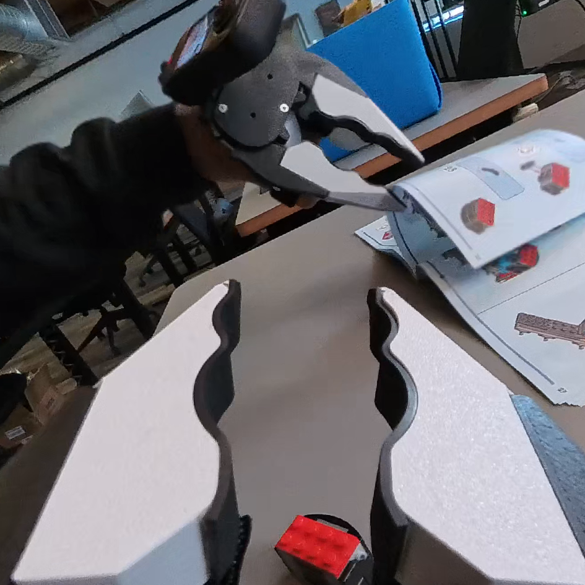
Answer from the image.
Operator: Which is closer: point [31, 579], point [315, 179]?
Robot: point [31, 579]
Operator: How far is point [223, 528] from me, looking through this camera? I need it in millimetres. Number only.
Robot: 72
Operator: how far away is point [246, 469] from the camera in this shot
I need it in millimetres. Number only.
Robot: 277
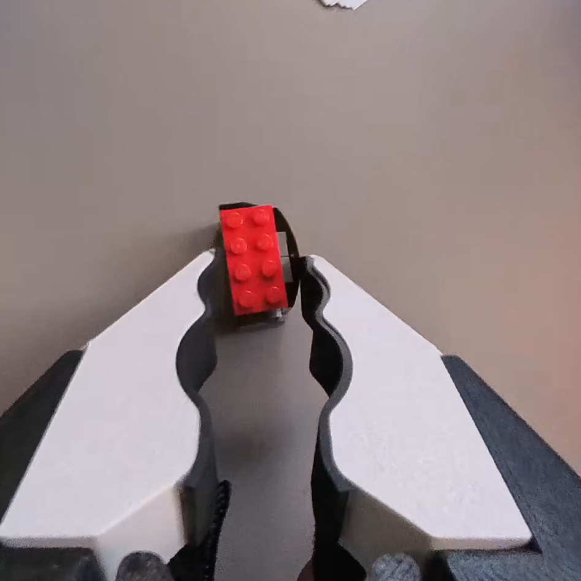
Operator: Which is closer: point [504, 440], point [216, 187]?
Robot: point [504, 440]
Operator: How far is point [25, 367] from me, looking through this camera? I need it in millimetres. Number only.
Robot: 156
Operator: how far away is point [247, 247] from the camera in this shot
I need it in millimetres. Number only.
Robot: 148
